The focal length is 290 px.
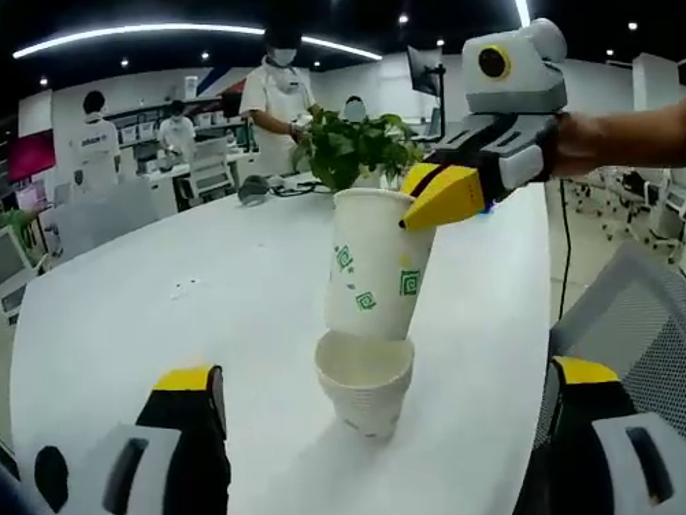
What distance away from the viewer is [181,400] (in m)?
0.074

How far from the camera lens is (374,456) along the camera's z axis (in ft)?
0.726

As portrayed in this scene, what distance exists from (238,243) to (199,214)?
1.361 ft

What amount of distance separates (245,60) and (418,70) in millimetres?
4816

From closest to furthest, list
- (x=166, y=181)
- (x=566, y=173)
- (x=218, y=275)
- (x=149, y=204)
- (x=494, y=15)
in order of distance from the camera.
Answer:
(x=566, y=173)
(x=218, y=275)
(x=149, y=204)
(x=166, y=181)
(x=494, y=15)

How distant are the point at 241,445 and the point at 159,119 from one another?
5.496m

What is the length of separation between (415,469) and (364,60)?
6.927 metres

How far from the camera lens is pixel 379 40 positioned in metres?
4.546

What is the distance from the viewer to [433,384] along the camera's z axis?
0.951 ft

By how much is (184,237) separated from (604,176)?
14.842ft

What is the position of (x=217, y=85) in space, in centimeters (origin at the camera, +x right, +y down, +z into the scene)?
(-273.5, -339.5, 479.3)

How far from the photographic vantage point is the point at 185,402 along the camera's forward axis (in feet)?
0.242

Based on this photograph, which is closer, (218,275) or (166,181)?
(218,275)

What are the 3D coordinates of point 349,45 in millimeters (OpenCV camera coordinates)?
(-6, -4252, 4744)

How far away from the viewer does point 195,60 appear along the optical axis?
4059 mm

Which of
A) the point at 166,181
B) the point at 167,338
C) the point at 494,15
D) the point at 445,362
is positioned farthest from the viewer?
the point at 494,15

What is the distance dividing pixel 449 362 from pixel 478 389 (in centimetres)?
5.3

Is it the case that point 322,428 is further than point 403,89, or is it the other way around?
point 403,89

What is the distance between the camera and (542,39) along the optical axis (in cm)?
12.6

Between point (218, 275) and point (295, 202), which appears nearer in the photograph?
point (218, 275)

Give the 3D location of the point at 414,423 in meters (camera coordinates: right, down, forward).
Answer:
(0.064, 0.167, 0.248)

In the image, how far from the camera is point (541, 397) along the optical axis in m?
0.233

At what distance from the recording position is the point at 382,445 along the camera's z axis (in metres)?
0.231
